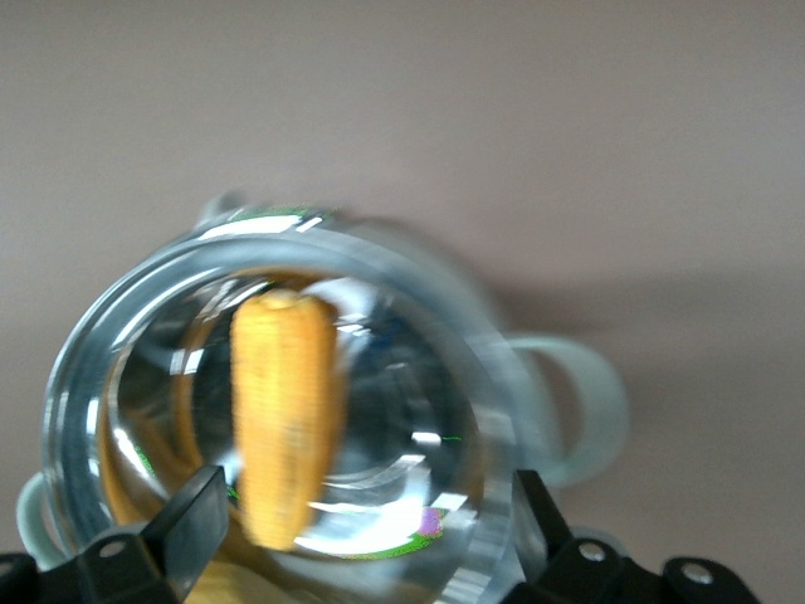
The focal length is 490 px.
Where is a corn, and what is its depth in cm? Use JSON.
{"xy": [286, 390], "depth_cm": 23.8}
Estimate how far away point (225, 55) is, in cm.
32.5
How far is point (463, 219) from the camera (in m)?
0.32
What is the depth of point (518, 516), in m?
0.14
